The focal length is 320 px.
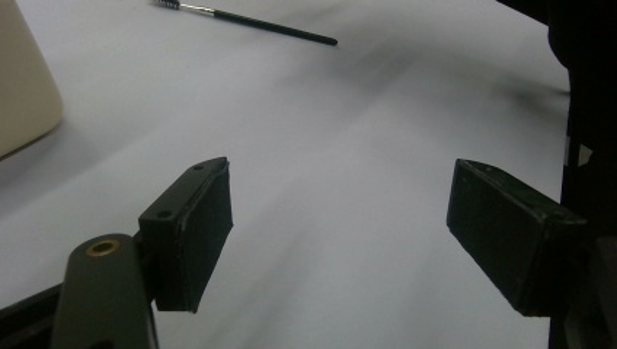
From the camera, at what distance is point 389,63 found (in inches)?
12.16

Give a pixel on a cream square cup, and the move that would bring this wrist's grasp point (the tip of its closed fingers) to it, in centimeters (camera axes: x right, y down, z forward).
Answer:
(21, 80), offset (-14.3, -4.6, 3.4)

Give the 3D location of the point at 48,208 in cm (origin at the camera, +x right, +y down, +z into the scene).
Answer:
(-13.1, 1.7, 15.8)

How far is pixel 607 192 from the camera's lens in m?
0.26

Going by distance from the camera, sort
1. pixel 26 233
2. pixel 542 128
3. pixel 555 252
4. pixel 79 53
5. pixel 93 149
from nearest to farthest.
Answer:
pixel 555 252, pixel 26 233, pixel 93 149, pixel 79 53, pixel 542 128

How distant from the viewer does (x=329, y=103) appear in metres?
0.25

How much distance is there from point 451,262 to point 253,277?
0.400ft

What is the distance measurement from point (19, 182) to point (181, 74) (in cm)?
11.9

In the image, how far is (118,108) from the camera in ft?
0.67

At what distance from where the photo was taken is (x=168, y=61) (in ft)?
0.78

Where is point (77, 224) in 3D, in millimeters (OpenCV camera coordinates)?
(-115, 25, 157)

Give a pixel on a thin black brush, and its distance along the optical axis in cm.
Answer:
(249,22), 28.8 cm

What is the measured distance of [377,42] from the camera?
0.33 meters

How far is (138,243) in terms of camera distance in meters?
0.07

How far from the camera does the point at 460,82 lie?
319 mm

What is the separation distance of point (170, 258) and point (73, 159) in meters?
0.15

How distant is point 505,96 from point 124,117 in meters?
0.35

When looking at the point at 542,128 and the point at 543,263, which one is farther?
the point at 542,128

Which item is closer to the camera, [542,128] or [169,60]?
[169,60]
